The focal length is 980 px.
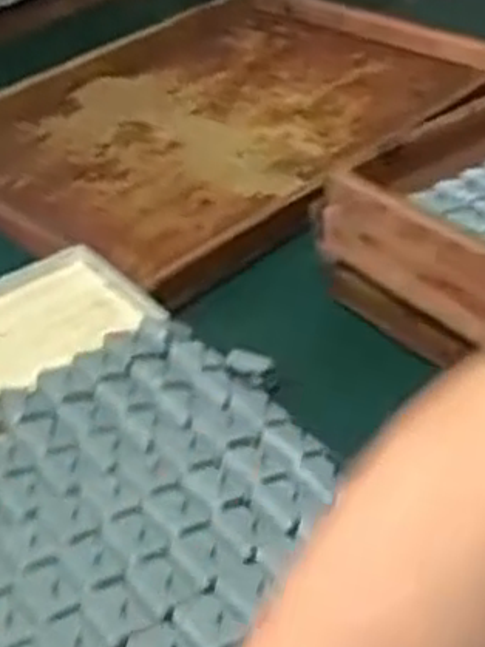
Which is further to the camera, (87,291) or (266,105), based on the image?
(266,105)

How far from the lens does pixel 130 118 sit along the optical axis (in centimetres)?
96.3

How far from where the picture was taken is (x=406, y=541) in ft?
1.050

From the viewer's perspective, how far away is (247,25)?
1095 millimetres

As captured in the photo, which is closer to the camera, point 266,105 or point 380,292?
point 380,292

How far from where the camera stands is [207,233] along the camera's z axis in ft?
2.547

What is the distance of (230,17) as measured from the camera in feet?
3.621

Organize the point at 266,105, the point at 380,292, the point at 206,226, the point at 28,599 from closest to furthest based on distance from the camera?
1. the point at 28,599
2. the point at 380,292
3. the point at 206,226
4. the point at 266,105

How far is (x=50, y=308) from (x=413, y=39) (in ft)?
1.754

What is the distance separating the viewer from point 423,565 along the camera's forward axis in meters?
0.318

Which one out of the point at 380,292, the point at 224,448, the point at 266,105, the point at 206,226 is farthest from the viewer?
the point at 266,105

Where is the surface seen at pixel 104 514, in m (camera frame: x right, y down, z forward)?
(-0.070, 0.096, 0.508)

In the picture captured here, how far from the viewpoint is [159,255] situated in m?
0.772

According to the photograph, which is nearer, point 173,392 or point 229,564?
point 229,564

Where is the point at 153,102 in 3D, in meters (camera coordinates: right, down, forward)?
(-0.090, -0.224, 0.980)

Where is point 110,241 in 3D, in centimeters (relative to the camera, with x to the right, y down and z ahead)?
(-10.7, -6.7, 79.3)

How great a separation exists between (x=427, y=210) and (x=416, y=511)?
31.5 cm

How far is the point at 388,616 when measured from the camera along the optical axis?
31.4 centimetres

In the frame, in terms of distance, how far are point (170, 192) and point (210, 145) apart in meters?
0.084

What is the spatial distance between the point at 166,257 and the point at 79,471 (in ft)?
0.895

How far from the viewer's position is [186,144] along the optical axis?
0.914 metres

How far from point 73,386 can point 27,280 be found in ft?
0.449

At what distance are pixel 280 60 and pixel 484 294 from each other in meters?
0.514
